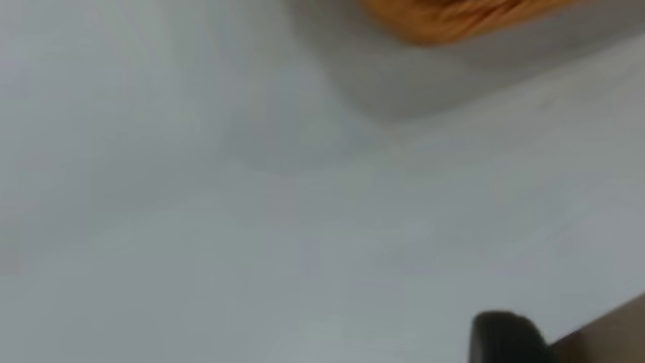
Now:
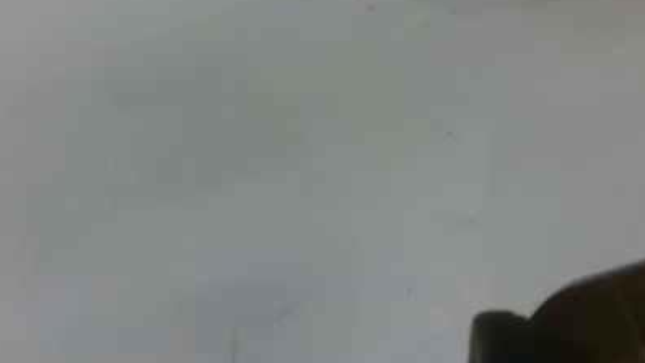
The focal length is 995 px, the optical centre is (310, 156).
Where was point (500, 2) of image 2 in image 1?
[327, 161]
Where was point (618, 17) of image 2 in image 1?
[433, 158]
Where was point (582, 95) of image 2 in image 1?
[413, 238]
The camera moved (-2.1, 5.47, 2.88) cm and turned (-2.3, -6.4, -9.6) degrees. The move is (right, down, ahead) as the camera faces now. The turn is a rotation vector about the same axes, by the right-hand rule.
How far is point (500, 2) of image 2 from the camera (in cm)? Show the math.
In image 1: (327, 161)
Lens distortion: small
With the camera's turn undone = (327, 161) rotated by (2.3, 6.4, 9.6) degrees = (441, 133)
Disparity in y = 133 - 2 = 131 px
Pixels from centre = 133 - 156 = -23 px
Depth = (focal length * move down - pixels from centre * move ahead) / disparity = (995 * 5.47 - (-23) * 2.88) / 131 = (5442.65 - (-66.24)) / 131 = 5508.89 / 131 = 42.1 cm
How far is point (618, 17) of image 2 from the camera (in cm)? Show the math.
In image 1: (433, 158)
Lens distortion: small
With the camera's turn undone = (433, 158) rotated by (2.3, 6.4, 9.6) degrees = (549, 148)
Disparity in y = 148 - 17 = 131 px
Pixels from centre = 148 - 156 = -8 px
Depth = (focal length * move down - pixels from centre * move ahead) / disparity = (995 * 5.47 - (-8) * 2.88) / 131 = (5442.65 - (-23.04)) / 131 = 5465.69 / 131 = 41.7 cm
